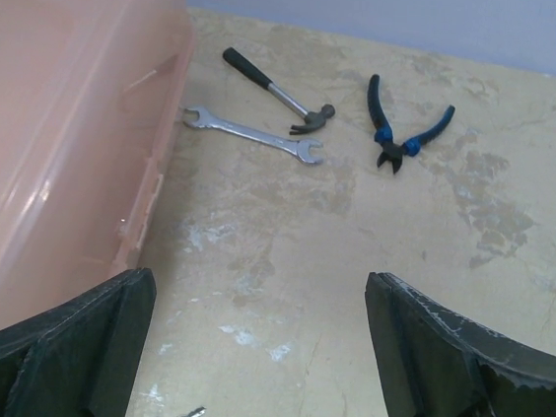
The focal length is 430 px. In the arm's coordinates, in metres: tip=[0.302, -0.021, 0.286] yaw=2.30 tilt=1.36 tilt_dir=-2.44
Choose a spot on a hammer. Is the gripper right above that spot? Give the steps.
Hammer: pixel (313, 117)
Where the gripper would land: (231, 383)
Error right in the image ≈ 0.083 m
Error up in the image ≈ 0.304 m
Image right, in the arm's axes = (cos(yaw), sin(yaw)) = (cos(2.30), sin(2.30)) = (-0.666, 0.746)
Image up, in the arm's axes = (-sin(yaw), cos(yaw)) = (-0.746, -0.666)
Move = error right × image right + error up × image up = 0.083 × (-0.666, 0.746) + 0.304 × (-0.746, -0.666) = (-0.282, -0.141) m
Target = tip + move = (0.302, -0.021) + (-0.282, -0.141) = (0.020, -0.162) m
Distance to move = √((-0.282)² + (-0.141)²) = 0.315 m
Lined up (within 0.02 m)? 0.315 ≥ 0.02, so no
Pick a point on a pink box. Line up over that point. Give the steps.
Pink box: pixel (24, 62)
Where the gripper would land: (231, 383)
Error right in the image ≈ -0.142 m
Error up in the image ≈ 0.149 m
Image right, in the arm's axes = (cos(yaw), sin(yaw)) = (cos(2.30), sin(2.30)) = (-0.666, 0.746)
Image up, in the arm's axes = (-sin(yaw), cos(yaw)) = (-0.746, -0.666)
Move = error right × image right + error up × image up = -0.142 × (-0.666, 0.746) + 0.149 × (-0.746, -0.666) = (-0.017, -0.205) m
Target = tip + move = (0.302, -0.021) + (-0.017, -0.205) = (0.285, -0.226) m
Distance to move = √((-0.017)² + (-0.205)²) = 0.206 m
Lined up before moving (within 0.02 m)? 0.206 ≥ 0.02, so no
